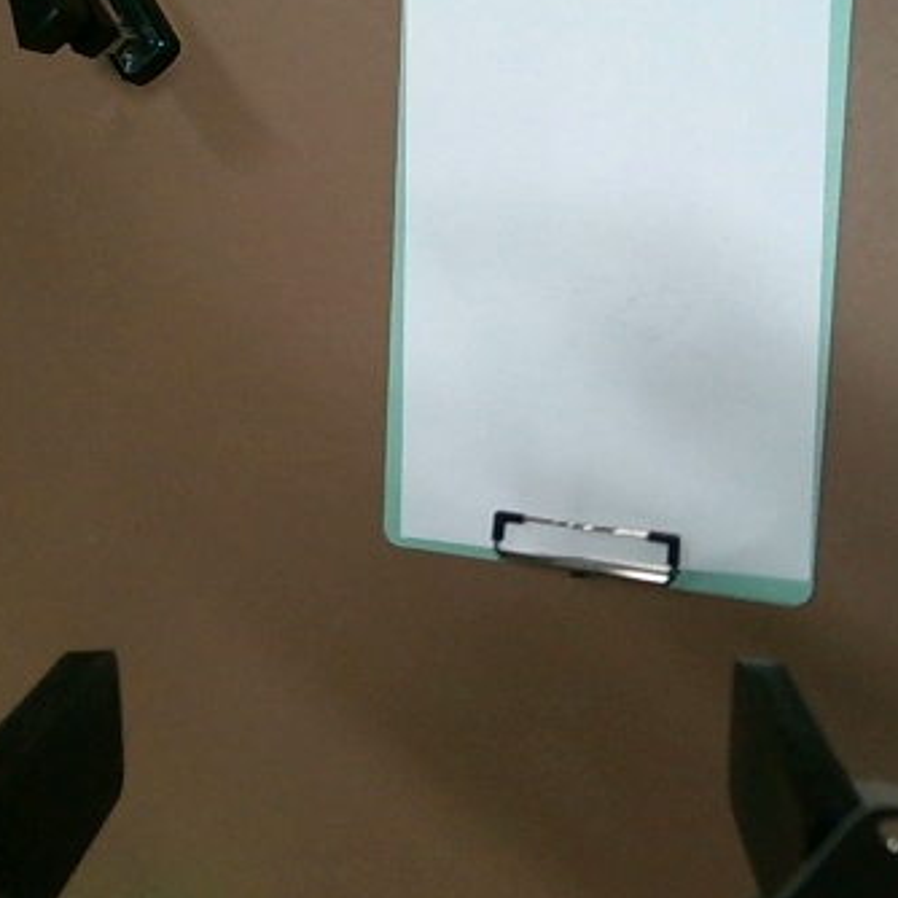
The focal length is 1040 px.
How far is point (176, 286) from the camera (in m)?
0.598
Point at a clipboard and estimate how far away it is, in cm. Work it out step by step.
Pixel: (619, 165)
Edge pixels: (396, 255), (834, 272)
Apparent size = √((834 - 396)² + (272 - 255)²) = 438 px
True size ≈ 22.0 cm
Distance from the camera = focal length · true size / apparent size = 1040 · 22.0 / 438 = 52.2 cm
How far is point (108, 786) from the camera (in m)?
0.145
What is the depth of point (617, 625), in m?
0.522
